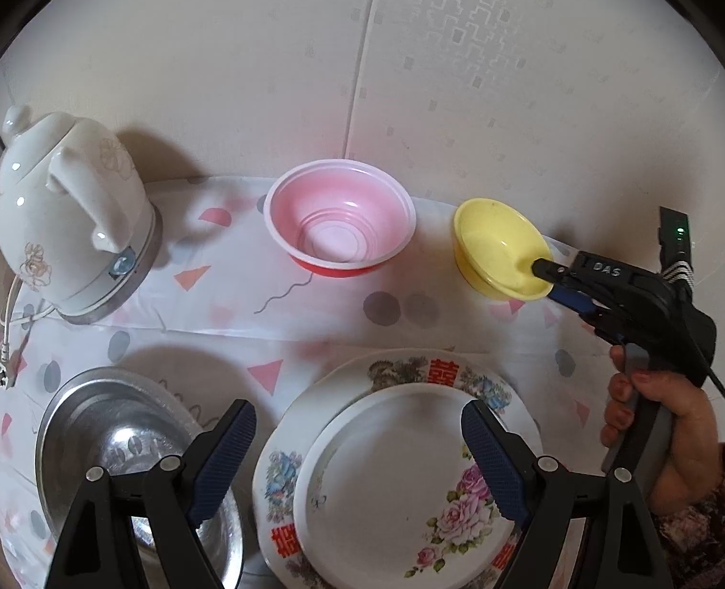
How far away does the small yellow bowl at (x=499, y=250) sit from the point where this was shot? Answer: 11.6 inches
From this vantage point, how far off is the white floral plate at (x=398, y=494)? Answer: 6.3 inches
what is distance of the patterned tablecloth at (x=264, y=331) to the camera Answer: 8.3 inches
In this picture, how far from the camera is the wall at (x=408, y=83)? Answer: 7.9 inches
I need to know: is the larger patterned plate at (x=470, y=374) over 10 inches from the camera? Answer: nope
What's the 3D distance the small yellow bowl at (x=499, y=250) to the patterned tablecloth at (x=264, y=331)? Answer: 9.9 inches
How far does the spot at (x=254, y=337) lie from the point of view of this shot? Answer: 8.1 inches
